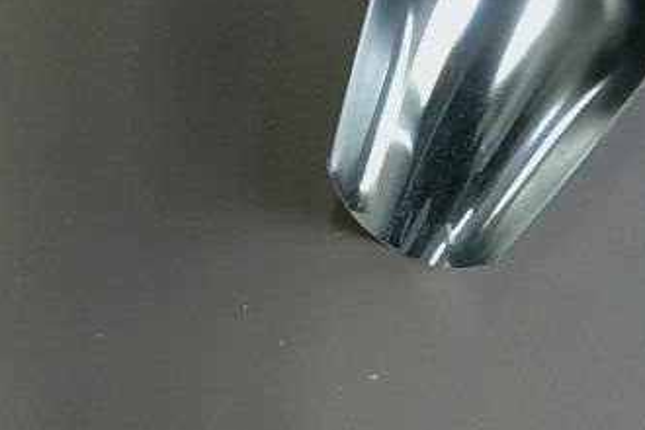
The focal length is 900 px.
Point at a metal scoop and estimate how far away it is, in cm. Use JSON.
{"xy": [526, 4], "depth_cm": 30.7}
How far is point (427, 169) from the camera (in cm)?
31.5
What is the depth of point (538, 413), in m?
0.335
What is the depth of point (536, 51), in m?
0.308
